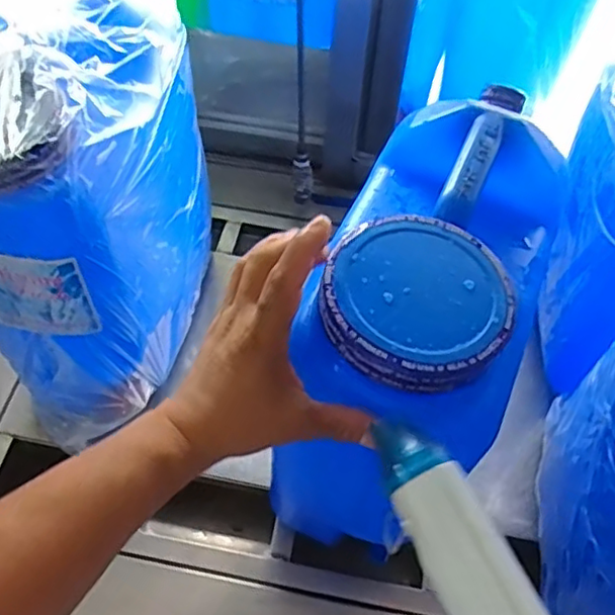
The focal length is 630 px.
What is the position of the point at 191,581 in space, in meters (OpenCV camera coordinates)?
(-0.155, 0.367, 0.852)

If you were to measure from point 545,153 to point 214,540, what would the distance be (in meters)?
0.532

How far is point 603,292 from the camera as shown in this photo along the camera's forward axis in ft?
2.198

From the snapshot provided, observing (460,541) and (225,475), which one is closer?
(460,541)

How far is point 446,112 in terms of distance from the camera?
0.506 m

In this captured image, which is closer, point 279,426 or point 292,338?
point 279,426

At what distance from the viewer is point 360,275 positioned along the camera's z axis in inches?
15.11

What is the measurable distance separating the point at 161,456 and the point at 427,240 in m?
0.209

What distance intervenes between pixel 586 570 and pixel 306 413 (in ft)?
1.093

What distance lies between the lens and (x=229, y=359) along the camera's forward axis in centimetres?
37.3

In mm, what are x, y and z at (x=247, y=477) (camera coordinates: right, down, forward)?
(-71, 202, 753)

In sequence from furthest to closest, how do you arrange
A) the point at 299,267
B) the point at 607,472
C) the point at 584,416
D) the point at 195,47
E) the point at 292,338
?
the point at 195,47 > the point at 584,416 > the point at 607,472 > the point at 292,338 > the point at 299,267

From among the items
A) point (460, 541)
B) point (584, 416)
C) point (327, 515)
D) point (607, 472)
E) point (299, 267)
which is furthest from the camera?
point (327, 515)

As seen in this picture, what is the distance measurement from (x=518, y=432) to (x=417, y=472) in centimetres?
50.1

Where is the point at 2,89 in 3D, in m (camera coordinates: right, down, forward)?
(-0.224, -0.160, 0.467)

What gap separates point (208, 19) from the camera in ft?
3.124

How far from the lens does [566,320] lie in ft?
2.440

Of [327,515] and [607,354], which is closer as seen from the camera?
[607,354]

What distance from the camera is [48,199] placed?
0.468m

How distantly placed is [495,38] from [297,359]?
665 millimetres

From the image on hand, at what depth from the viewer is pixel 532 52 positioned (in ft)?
2.853

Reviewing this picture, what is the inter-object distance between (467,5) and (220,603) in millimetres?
881

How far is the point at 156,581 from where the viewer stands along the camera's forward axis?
0.843 meters
